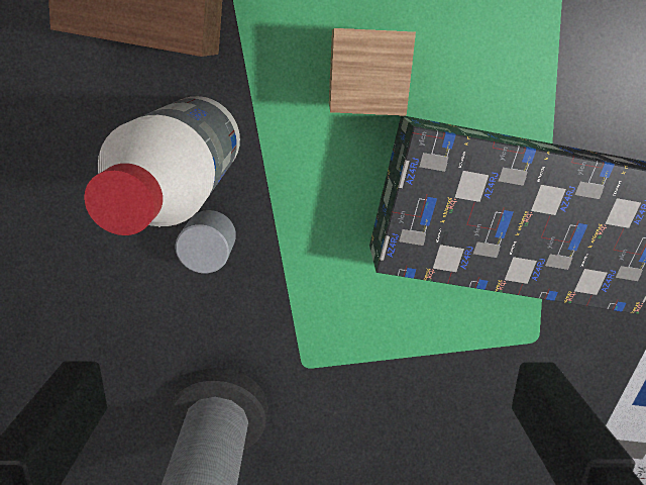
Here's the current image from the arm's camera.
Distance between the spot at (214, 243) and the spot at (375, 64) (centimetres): 16.7
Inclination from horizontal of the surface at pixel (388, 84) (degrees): 0
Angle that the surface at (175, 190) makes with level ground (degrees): 62
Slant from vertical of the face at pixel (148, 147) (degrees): 28
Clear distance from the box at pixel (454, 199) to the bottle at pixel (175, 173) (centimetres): 11.3
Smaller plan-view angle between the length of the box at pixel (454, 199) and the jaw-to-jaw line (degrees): 9
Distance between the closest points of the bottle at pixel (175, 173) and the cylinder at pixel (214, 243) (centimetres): 2.8
